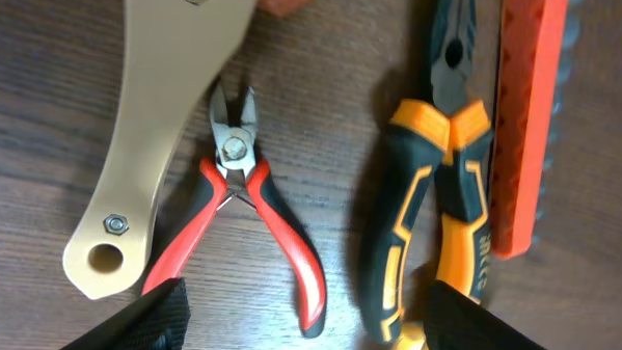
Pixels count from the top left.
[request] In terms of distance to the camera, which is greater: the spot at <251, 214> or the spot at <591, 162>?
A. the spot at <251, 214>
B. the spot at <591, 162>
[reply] B.
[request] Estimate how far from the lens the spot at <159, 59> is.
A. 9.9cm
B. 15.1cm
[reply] A.
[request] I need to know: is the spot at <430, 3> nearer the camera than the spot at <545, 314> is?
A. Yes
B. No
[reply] A.
